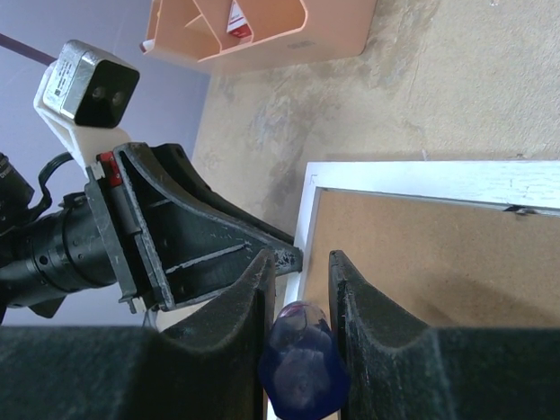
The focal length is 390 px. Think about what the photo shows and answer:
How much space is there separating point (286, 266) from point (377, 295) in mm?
141

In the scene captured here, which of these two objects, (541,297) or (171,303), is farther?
(171,303)

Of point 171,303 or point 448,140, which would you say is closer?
point 448,140

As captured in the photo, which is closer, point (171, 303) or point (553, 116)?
point (553, 116)

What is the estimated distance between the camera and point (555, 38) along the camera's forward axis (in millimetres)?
133

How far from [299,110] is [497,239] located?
195mm

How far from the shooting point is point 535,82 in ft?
0.45

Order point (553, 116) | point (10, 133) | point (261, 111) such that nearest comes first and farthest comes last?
1. point (553, 116)
2. point (261, 111)
3. point (10, 133)

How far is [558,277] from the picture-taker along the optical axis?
0.370 feet

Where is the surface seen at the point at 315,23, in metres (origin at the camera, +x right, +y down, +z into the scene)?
(0.020, -0.103, 0.216)

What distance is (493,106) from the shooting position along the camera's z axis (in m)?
0.15

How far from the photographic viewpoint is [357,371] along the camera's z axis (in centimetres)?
7.2

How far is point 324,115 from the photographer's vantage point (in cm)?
26.5

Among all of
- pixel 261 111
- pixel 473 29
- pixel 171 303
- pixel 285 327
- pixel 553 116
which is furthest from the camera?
pixel 261 111

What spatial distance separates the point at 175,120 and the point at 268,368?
20.64 inches

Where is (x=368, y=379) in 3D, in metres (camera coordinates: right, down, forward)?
(0.014, 0.026, 0.060)

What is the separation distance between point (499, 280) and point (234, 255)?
0.15m

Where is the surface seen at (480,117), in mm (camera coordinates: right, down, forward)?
(83, -38, 156)

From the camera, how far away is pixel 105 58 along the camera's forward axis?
0.23 metres

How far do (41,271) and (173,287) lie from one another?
0.288 ft

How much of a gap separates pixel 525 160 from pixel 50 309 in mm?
313

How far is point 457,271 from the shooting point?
14.6 cm

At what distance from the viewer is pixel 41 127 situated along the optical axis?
517mm
